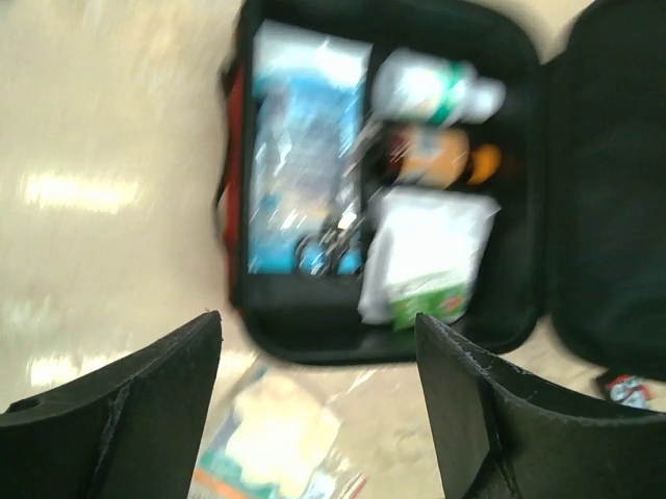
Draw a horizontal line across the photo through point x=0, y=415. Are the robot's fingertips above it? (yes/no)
Yes
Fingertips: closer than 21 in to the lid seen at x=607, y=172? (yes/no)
Yes
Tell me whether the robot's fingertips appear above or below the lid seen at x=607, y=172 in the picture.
Below
